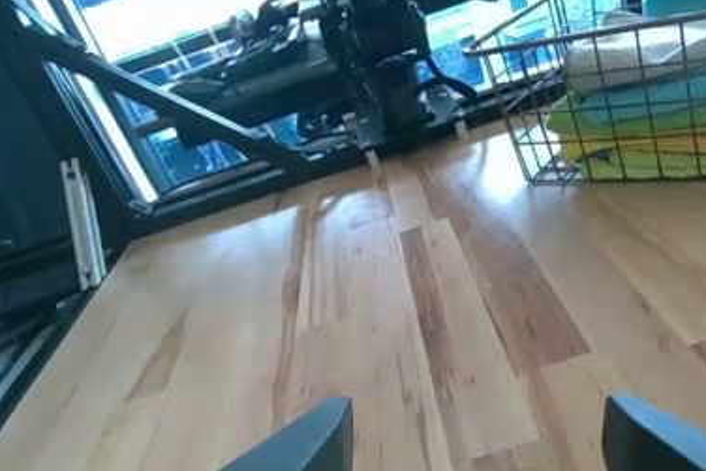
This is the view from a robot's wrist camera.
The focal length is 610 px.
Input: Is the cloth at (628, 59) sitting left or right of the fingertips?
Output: Right.
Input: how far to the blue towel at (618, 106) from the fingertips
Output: Around 41.1 centimetres.
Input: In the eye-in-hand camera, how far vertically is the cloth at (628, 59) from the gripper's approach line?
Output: Up 7.8 centimetres.
